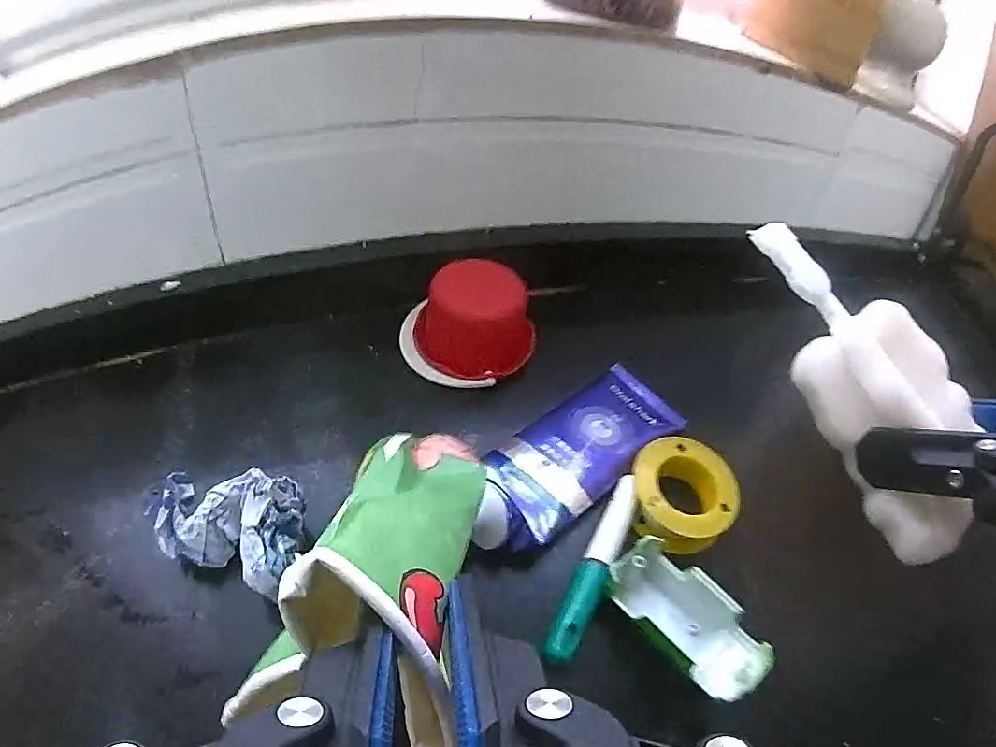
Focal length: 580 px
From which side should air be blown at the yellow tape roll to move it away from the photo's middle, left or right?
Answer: left
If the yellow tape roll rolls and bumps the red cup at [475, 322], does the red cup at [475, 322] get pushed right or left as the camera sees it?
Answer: left
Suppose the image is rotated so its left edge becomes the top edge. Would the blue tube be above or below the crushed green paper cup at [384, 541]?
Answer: below
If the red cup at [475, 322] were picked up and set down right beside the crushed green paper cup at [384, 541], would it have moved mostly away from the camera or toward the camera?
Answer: toward the camera
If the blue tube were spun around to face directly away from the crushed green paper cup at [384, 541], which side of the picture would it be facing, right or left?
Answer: right
